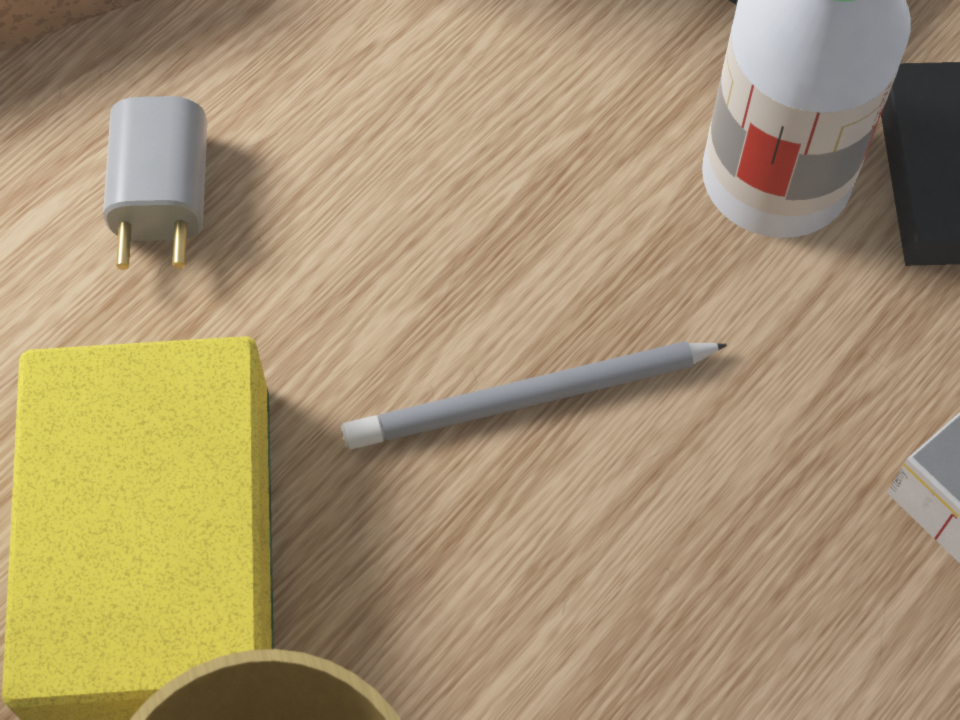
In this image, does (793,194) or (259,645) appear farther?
(793,194)

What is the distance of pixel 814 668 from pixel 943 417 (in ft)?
0.326

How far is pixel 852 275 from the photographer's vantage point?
597 millimetres

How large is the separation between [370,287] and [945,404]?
19.9 cm

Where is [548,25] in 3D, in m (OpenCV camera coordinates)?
(0.026, -0.125, 0.644)

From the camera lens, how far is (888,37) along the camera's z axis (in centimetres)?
52.0

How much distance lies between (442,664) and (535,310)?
12.8 centimetres

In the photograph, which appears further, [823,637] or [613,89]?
[613,89]

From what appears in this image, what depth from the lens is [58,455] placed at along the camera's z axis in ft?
1.721

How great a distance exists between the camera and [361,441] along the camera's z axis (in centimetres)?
56.2

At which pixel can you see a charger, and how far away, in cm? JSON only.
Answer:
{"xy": [155, 173], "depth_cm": 58.4}

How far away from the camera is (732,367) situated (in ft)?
1.909

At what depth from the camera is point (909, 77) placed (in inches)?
24.14

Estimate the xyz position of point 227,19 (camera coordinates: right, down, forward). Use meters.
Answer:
(-0.095, -0.127, 0.644)

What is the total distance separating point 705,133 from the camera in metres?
0.623

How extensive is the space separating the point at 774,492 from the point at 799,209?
9.9 cm

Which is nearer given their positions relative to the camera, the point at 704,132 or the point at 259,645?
the point at 259,645

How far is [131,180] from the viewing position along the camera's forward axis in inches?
22.94
